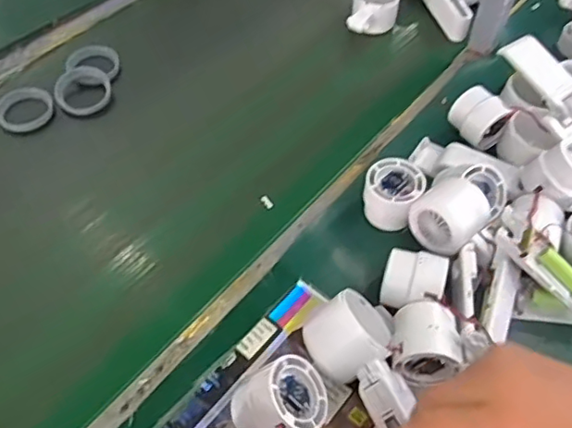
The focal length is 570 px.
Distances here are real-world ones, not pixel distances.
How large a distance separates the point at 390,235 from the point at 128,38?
0.421m

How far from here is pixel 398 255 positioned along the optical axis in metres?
0.479

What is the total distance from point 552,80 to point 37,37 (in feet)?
2.014

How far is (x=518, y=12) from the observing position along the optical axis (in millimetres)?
789

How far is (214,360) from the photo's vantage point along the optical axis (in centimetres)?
46.4

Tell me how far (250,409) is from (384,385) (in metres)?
0.095

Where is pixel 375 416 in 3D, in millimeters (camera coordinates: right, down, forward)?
(64, 143, 404)

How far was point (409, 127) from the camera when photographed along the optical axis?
2.030 ft

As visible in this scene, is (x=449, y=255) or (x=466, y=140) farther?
(x=466, y=140)

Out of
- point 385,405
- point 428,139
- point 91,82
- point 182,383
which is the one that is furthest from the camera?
point 91,82

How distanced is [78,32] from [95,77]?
0.094 m

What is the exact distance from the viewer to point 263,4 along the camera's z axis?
76.3 centimetres

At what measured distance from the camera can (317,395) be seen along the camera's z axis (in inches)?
16.25

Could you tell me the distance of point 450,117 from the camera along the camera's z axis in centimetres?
60.1

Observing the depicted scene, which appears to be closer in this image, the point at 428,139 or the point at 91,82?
the point at 428,139

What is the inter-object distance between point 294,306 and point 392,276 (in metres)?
0.087

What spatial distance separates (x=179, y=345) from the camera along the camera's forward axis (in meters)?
0.476

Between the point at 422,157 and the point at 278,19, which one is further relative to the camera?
the point at 278,19

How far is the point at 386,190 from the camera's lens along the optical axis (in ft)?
1.682

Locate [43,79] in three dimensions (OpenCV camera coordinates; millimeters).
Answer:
(-285, -159, 675)

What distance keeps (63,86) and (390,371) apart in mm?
493

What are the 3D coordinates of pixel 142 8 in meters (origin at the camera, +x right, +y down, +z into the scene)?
(-0.191, -0.274, 0.756)

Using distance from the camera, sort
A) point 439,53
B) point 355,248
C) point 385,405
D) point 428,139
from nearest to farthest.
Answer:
1. point 385,405
2. point 355,248
3. point 428,139
4. point 439,53
